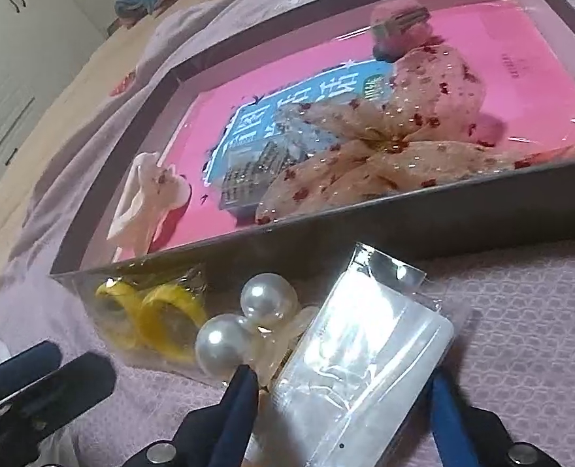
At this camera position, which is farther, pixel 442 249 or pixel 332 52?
pixel 332 52

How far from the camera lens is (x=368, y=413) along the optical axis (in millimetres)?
104

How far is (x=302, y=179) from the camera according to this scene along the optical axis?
0.494 ft

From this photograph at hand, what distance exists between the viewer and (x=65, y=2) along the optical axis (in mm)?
2156

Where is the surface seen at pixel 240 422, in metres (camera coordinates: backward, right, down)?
(-0.096, -0.013, 0.048)

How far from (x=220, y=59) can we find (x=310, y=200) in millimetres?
244

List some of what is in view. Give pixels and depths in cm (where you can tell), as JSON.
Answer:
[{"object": "clear packet", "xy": [371, 377]}, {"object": "pearl clip", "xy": [240, 320], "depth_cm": 13.8}, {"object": "shallow box", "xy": [449, 219], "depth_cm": 11.7}]

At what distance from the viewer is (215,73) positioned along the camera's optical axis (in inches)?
13.44

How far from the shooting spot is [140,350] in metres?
0.182

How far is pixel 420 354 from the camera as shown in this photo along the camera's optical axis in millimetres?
107

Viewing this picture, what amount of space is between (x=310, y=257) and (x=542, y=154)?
103 mm

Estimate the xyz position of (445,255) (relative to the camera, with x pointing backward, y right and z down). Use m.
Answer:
(-0.133, 0.055, 0.007)

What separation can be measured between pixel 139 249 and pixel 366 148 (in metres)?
0.146

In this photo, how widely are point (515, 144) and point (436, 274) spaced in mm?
70

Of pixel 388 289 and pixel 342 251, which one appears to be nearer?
pixel 388 289

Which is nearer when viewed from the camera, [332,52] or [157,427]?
[157,427]

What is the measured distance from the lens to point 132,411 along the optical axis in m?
0.174

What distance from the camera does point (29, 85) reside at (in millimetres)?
1987
